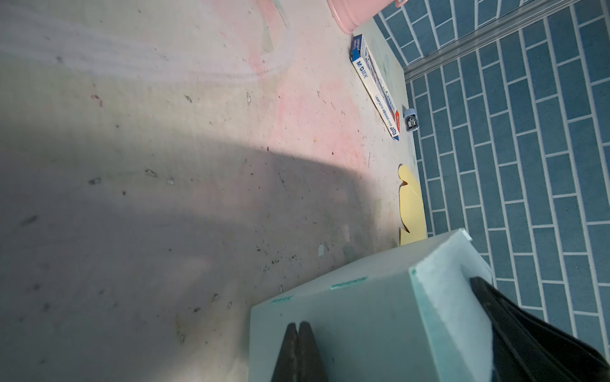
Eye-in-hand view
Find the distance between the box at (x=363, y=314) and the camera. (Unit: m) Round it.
0.09 metres.

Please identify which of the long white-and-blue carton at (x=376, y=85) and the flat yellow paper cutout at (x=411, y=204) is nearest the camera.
The long white-and-blue carton.

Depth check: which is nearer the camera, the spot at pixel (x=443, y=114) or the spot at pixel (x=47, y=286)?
The spot at pixel (x=47, y=286).

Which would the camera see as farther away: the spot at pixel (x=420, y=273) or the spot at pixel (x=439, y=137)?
The spot at pixel (x=439, y=137).

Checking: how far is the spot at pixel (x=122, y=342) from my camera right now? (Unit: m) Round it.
0.09 metres.

